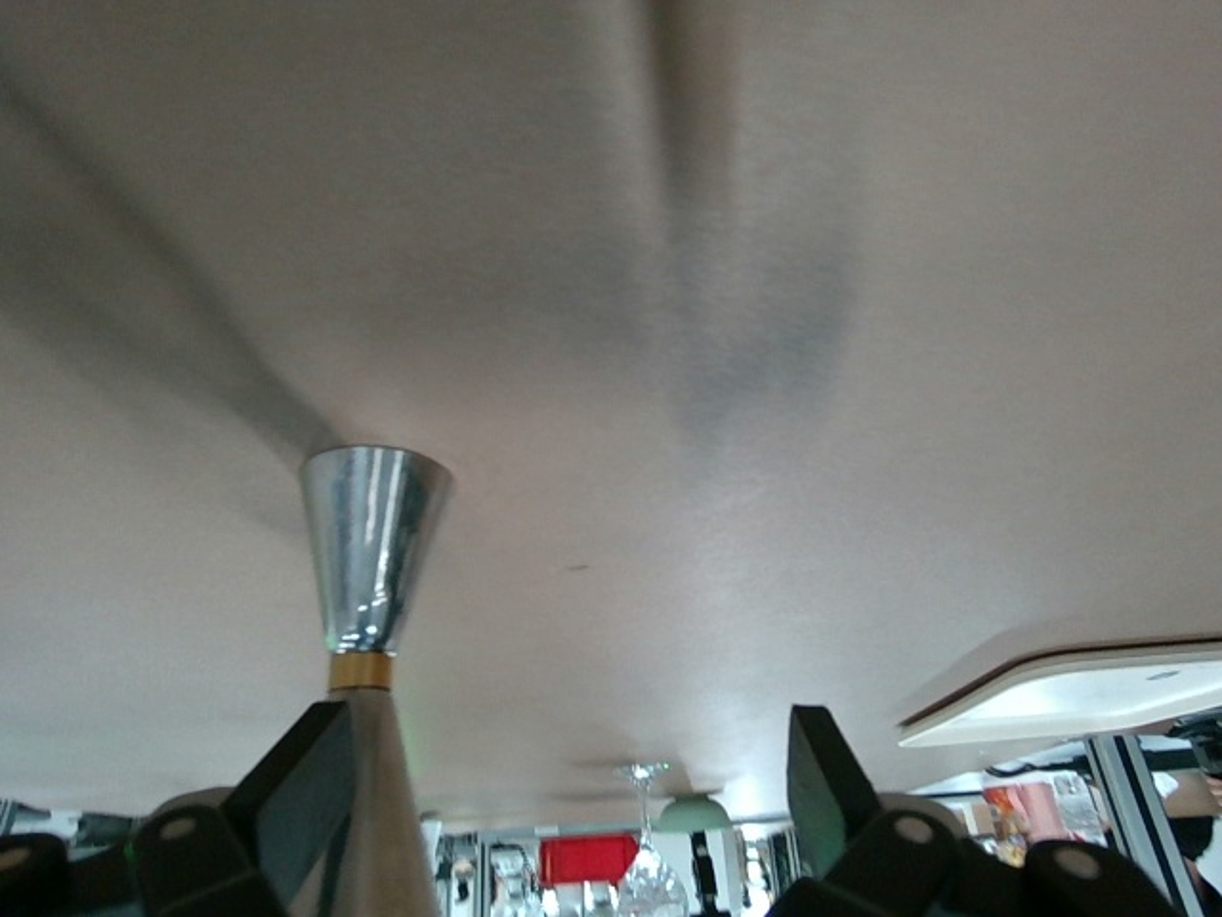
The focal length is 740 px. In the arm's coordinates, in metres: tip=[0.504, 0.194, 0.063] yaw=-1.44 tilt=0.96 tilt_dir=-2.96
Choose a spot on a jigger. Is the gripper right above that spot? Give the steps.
Jigger: pixel (375, 497)
Spot straight below the gripper: (556, 470)
Gap right in the picture ≈ -0.045 m
Gap up in the picture ≈ 0.013 m (measured parallel to the ground, though from here the point appears below the landing spot)
Picture right, in the arm's axes = (cos(yaw), sin(yaw)) = (cos(-1.44), sin(-1.44)) = (0.130, -0.991)
Picture up, in the arm's axes = (-sin(yaw), cos(yaw)) = (0.991, 0.130)
Move = gap right · picture right + gap up · picture up = -0.045 · (0.130, -0.991) + 0.013 · (0.991, 0.130) = (0.007, 0.046) m
New position = tip + move = (0.504, 0.194) + (0.007, 0.046) = (0.511, 0.240) m
Distance to move = √(0.007² + 0.046²) = 0.047 m
Lined up (within 0.02 m)? 0.047 ≥ 0.02, so no
